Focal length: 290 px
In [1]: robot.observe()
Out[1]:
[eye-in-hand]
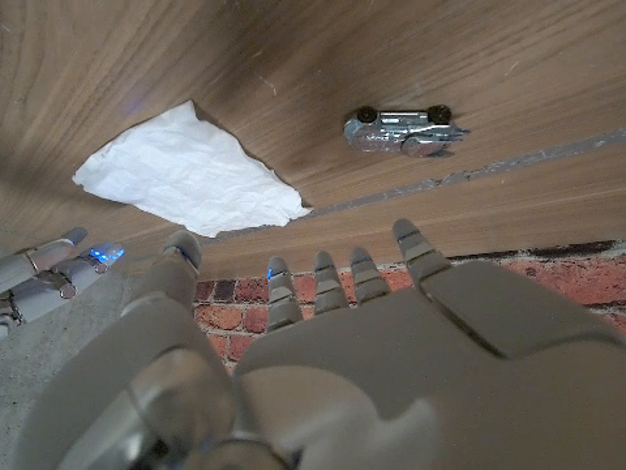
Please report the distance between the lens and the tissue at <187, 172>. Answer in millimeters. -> 258 millimetres.
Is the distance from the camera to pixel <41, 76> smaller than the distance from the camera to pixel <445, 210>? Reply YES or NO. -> YES
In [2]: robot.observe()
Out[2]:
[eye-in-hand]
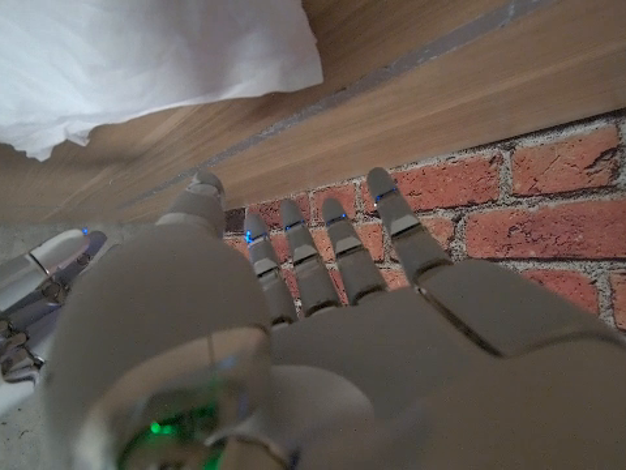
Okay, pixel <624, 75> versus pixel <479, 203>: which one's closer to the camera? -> Pixel <624, 75> is in front.
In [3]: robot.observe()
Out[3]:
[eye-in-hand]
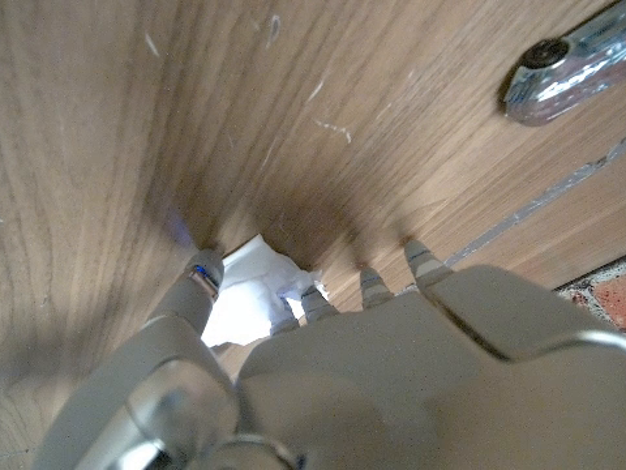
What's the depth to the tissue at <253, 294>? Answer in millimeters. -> Close to 159 millimetres.
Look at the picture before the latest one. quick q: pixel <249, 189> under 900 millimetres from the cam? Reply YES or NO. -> YES
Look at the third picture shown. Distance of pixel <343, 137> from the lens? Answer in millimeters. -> Looks like 123 millimetres.
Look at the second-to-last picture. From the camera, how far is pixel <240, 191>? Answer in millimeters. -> Estimated at 490 millimetres.
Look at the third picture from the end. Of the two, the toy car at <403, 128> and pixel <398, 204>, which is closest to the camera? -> The toy car at <403, 128> is closer.
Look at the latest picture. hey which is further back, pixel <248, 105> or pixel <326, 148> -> Pixel <326, 148> is the more distant one.
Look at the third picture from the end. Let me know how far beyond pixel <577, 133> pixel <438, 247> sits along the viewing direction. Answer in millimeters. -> Just about 246 millimetres.
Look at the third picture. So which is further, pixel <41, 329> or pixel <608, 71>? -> Pixel <41, 329> sits farther back.
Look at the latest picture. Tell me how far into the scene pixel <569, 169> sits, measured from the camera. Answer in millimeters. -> Depth: 188 millimetres.
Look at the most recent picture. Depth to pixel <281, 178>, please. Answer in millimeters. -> About 128 millimetres from the camera.
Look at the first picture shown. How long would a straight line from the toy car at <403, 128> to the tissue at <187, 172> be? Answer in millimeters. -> ~185 millimetres
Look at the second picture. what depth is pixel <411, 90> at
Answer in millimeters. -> Maybe 220 millimetres.
